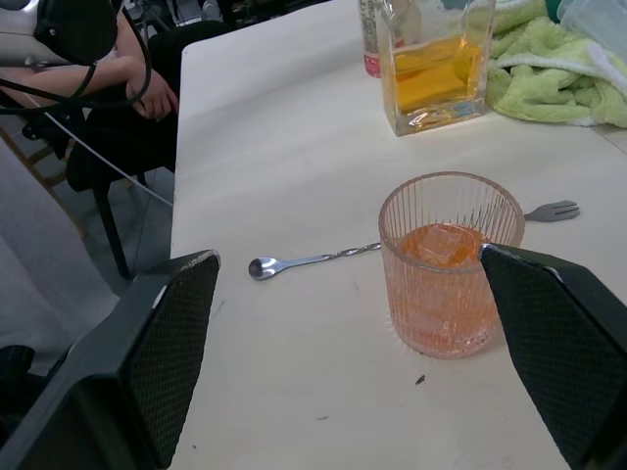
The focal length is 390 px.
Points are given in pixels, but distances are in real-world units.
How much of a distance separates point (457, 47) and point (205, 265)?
328 millimetres

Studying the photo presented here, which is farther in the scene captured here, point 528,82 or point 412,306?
point 528,82

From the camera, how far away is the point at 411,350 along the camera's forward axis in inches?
9.59

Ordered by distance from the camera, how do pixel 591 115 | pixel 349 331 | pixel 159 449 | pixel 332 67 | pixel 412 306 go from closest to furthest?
pixel 159 449 < pixel 412 306 < pixel 349 331 < pixel 591 115 < pixel 332 67

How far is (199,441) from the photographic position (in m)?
0.228

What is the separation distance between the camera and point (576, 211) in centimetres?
28.3

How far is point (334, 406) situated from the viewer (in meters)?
0.229

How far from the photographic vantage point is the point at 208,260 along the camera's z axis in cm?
9.3

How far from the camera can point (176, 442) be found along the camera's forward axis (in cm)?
7.3

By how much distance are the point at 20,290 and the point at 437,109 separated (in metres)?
0.818

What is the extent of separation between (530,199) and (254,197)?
0.774 ft

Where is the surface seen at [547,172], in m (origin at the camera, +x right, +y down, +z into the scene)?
(0.192, -0.049, 0.315)

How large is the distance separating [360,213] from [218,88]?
0.314 meters

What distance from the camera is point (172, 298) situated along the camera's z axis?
0.072 meters

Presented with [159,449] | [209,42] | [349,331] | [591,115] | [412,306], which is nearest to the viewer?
[159,449]

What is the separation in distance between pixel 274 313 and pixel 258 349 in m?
0.028

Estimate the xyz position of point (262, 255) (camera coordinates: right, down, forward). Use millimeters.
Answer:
(-43, 19, 316)

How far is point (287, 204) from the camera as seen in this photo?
350 millimetres

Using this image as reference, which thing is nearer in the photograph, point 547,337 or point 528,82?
point 547,337

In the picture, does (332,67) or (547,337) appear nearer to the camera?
(547,337)

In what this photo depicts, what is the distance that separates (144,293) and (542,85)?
390 millimetres

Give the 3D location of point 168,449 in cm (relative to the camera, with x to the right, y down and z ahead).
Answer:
(-2.7, 4.0, 7.0)

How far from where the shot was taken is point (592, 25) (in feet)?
1.125
